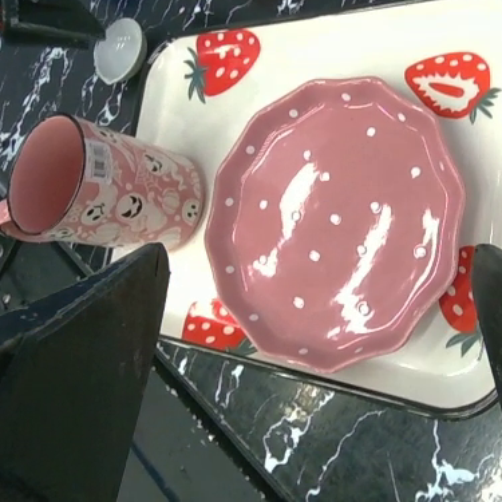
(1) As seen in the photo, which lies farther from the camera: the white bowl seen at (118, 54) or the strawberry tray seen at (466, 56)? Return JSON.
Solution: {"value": "white bowl"}
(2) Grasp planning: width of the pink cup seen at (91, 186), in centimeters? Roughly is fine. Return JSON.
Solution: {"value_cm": 8}
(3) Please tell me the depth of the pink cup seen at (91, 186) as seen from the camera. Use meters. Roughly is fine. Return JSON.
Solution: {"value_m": 0.34}
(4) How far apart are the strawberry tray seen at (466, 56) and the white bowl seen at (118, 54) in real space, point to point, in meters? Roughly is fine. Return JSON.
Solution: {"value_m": 0.35}
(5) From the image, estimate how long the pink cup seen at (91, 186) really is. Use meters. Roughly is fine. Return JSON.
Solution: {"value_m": 0.14}
